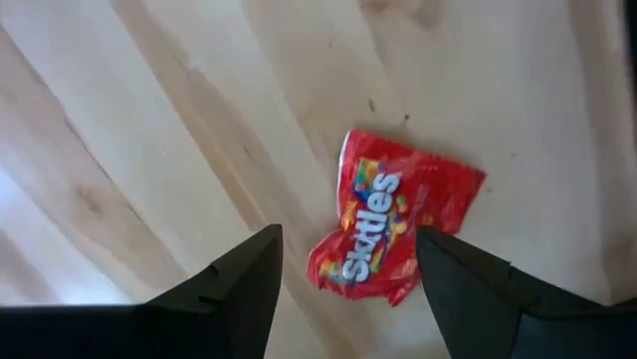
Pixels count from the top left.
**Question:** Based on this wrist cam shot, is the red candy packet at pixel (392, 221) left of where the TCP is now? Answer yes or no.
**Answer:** No

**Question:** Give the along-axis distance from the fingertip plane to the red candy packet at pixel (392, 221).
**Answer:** 1.5 inches

